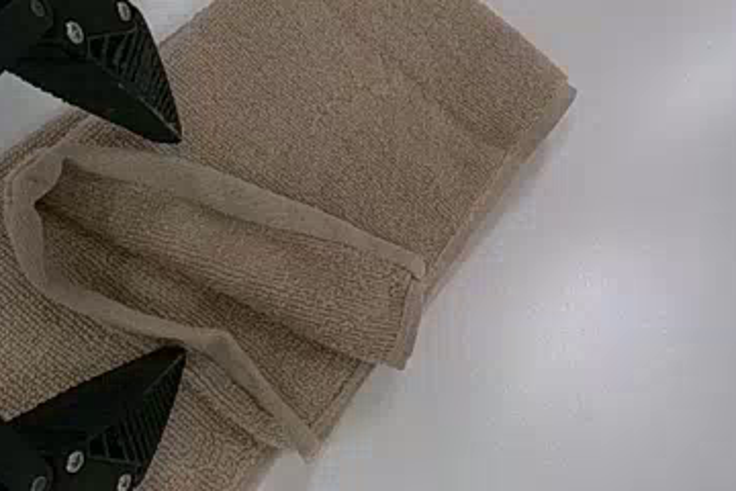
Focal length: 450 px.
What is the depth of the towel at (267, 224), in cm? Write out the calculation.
Physical size ≈ 16.8 cm
Edges: (104, 121), (420, 322)
Size in the image = sqrt((420 - 104)^2 + (322 - 121)^2) = 375 px
Depth = focal length * physical size / size in the image = 450 * 16.8 / 375 = 20.2 cm
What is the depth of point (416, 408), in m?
0.214
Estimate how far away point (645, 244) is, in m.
0.283
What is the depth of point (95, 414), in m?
0.137
